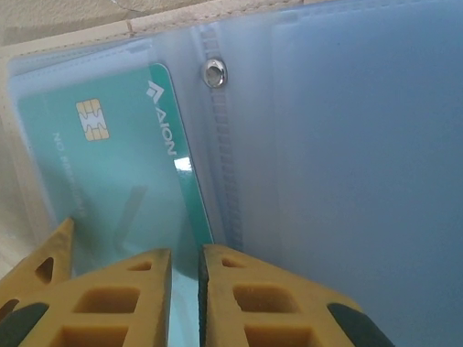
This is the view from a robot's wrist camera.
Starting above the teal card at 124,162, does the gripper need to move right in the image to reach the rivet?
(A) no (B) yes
B

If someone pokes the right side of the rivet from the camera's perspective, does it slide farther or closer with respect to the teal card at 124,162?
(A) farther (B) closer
B

